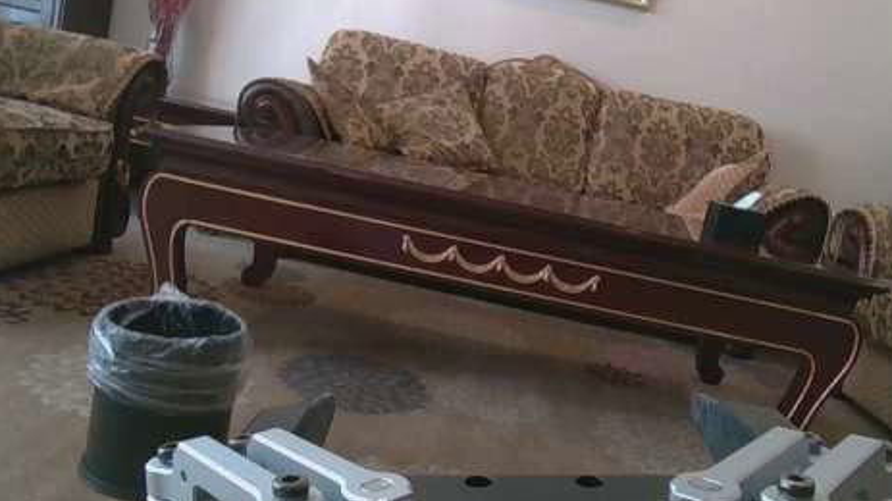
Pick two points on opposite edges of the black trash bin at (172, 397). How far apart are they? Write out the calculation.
Real span ≈ 20.1 cm
Edges: (93, 391), (231, 402)
Apparent span = √((231 − 93)² + (402 − 391)²) = 138 px
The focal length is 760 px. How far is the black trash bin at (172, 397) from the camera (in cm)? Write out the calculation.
Distance = focal length × real span / apparent span = 760 × 20.1 / 138 = 110.7 cm
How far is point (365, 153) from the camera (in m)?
2.203
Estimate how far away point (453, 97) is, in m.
3.346
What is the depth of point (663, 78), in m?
3.686
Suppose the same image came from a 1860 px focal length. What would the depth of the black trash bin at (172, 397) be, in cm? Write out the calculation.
Distance = focal length × real span / apparent span = 1860 × 20.1 / 138 = 270.9 cm
